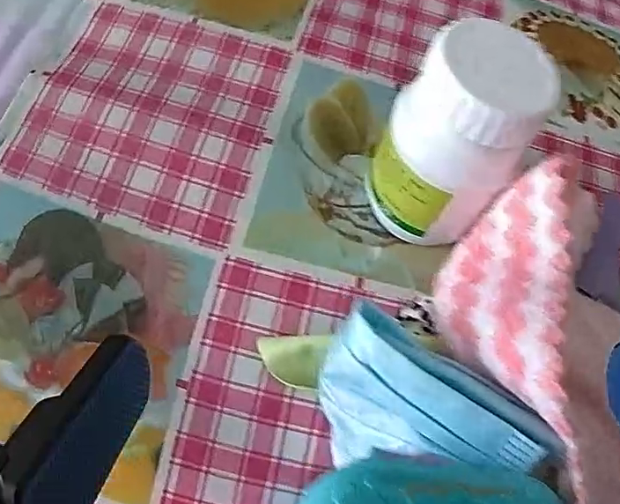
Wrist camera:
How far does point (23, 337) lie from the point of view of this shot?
around 210 mm

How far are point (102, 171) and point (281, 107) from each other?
around 99 mm

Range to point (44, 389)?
around 204 mm

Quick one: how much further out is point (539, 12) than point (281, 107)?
around 58 mm

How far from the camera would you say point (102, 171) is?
around 246 mm

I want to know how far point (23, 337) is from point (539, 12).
around 378 mm

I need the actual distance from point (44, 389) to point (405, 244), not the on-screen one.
around 179 mm

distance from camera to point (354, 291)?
around 246 mm

